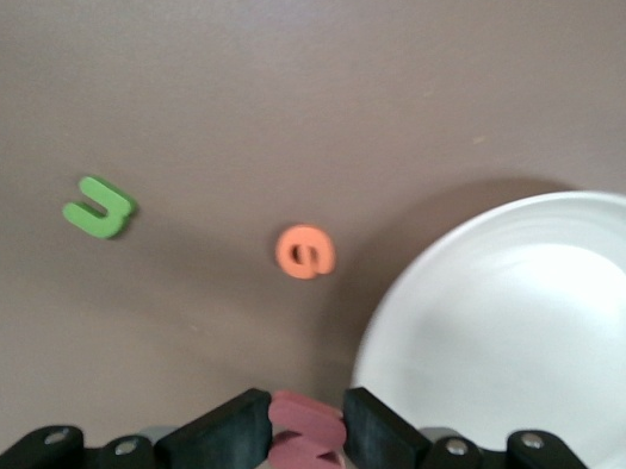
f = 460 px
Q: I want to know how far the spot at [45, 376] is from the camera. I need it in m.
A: approx. 0.238m
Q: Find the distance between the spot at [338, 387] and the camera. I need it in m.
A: approx. 0.243m
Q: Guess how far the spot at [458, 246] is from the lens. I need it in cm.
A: approx. 21.1cm
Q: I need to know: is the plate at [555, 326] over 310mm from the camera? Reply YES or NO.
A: NO
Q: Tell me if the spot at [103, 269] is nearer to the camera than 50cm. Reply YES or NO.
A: YES
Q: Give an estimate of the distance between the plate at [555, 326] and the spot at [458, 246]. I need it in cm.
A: approx. 7.6cm
